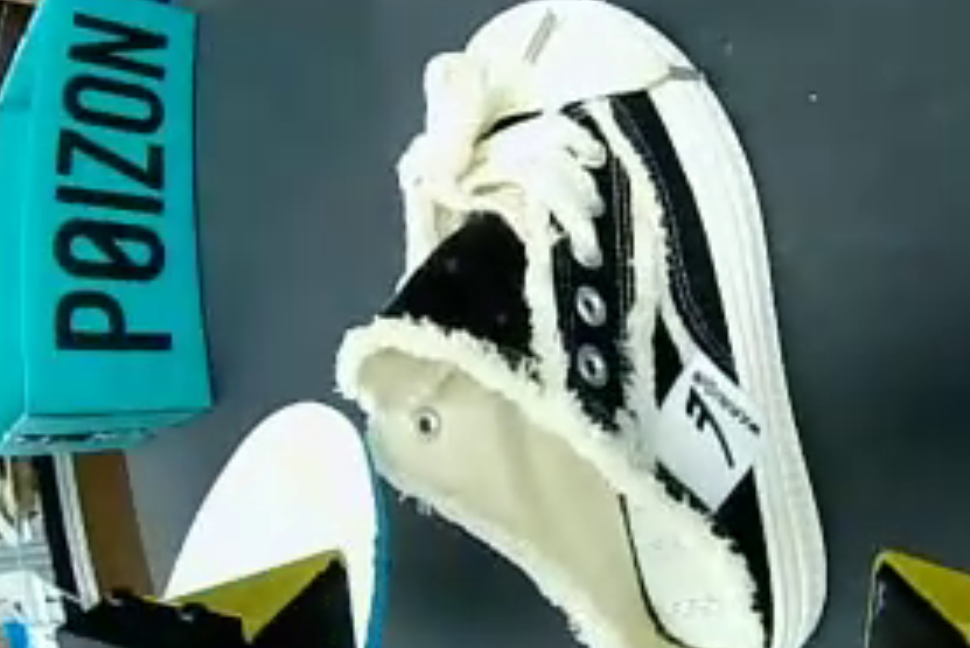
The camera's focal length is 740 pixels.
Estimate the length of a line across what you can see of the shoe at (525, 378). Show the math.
Real size ≈ 13.0 cm
Opposite edges: (365, 409), (775, 332)
Size in pixels = √((775 - 365)² + (409 - 332)²) = 417 px
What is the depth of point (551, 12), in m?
0.252
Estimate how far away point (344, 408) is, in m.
0.383
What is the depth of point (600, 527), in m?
0.233
